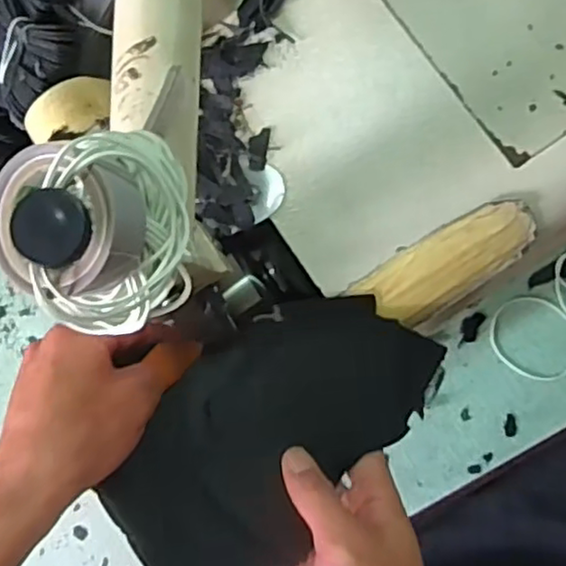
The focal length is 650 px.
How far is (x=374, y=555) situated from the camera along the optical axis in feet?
1.03

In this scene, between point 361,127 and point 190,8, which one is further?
point 361,127

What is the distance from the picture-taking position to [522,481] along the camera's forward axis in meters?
0.54

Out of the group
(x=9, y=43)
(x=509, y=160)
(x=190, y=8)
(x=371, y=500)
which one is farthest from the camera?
(x=9, y=43)

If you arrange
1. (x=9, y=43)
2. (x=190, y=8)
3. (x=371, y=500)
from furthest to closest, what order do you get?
1. (x=9, y=43)
2. (x=371, y=500)
3. (x=190, y=8)

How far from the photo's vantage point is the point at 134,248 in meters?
0.20

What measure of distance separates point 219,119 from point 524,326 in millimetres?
284

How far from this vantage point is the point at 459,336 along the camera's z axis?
519mm

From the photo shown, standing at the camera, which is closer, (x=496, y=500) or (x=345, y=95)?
(x=345, y=95)

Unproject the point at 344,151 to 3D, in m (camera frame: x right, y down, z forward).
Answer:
(0.036, -0.080, 0.393)

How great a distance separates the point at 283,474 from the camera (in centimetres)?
35.3

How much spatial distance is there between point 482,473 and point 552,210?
224 millimetres

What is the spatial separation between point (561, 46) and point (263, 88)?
173 millimetres

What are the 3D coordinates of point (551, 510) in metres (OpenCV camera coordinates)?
(0.207, 0.176, 0.529)

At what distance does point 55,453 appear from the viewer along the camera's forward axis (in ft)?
0.99

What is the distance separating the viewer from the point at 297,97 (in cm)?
39.8

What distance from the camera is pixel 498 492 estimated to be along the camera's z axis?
21.60 inches

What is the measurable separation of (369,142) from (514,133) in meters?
0.08

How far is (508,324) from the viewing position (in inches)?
20.31

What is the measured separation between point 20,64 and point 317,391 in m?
0.29

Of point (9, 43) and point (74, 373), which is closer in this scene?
point (74, 373)

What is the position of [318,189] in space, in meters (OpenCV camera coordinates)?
(0.021, -0.057, 0.393)

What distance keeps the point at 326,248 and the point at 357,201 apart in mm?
33
